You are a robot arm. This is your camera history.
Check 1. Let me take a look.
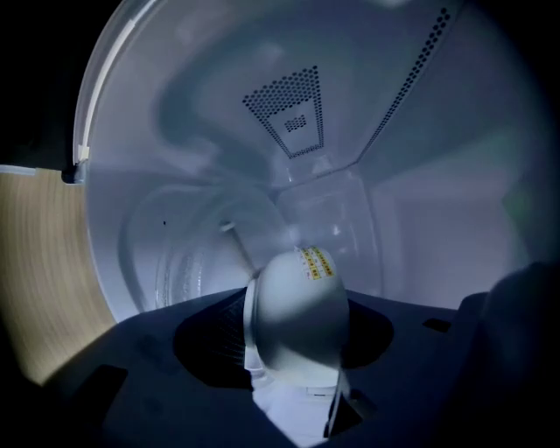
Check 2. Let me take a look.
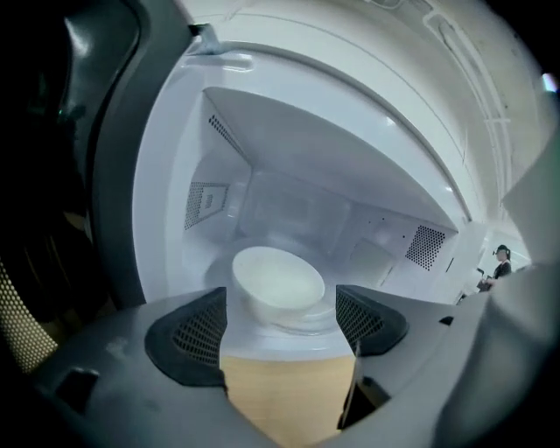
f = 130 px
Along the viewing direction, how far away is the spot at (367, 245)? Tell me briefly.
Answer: 273mm or so.
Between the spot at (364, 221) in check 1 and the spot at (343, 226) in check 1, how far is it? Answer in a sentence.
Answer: I'd say 46mm.
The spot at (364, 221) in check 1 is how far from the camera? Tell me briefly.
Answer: Maybe 251mm.
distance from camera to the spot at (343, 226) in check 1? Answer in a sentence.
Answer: It's roughly 267mm from the lens.
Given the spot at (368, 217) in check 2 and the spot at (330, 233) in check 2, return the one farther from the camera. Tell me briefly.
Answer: The spot at (330, 233) in check 2.
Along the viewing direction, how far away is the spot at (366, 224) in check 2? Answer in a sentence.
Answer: It's about 295mm away.
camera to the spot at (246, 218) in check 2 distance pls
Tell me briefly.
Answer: 350mm from the camera.
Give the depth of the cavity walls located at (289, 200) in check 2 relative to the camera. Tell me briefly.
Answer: Around 352mm.
